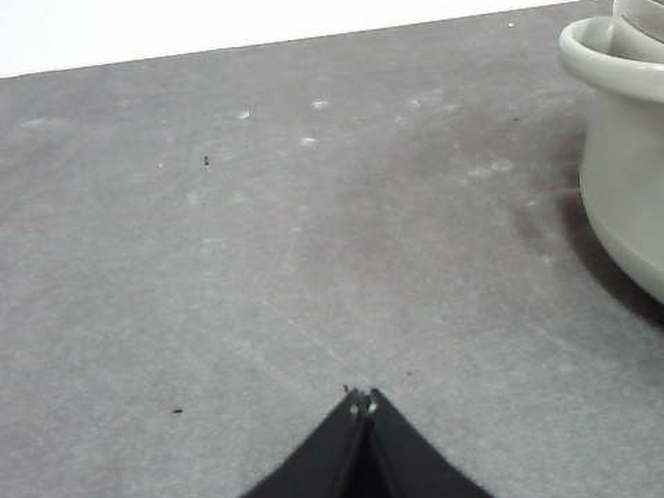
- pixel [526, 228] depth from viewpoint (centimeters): 35.6
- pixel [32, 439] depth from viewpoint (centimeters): 26.8
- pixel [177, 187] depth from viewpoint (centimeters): 44.5
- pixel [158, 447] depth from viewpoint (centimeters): 25.6
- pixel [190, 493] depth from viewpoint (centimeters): 23.5
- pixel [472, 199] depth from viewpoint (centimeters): 38.8
